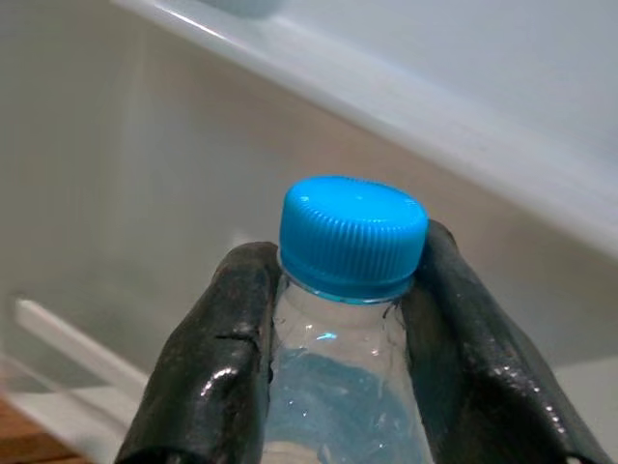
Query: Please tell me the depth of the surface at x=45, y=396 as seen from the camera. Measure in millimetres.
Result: The surface at x=45, y=396 is at a depth of 303 mm.
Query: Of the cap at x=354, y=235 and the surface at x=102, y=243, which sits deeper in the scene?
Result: Of the cap at x=354, y=235 and the surface at x=102, y=243, the more remote from the camera is the surface at x=102, y=243.
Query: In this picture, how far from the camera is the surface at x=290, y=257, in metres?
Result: The camera sees the surface at x=290, y=257 at a depth of 0.076 m.
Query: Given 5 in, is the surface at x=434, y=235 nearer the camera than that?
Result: yes
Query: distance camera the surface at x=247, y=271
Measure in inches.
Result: The depth of the surface at x=247, y=271 is 2.9 in.
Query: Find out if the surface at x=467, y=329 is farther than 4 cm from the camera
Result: yes
